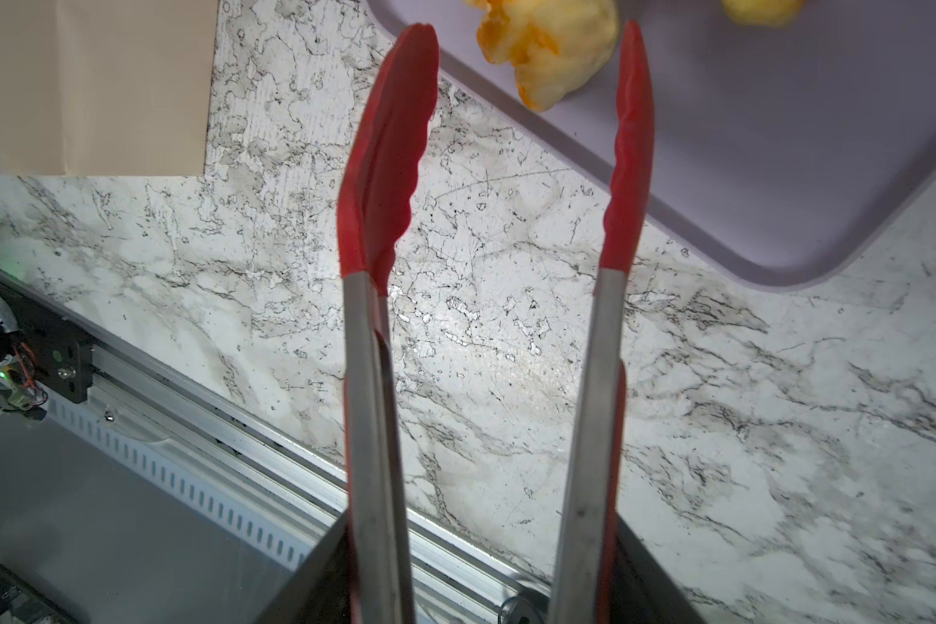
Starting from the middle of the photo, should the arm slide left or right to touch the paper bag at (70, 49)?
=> left
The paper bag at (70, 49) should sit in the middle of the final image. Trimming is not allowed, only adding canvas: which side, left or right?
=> left
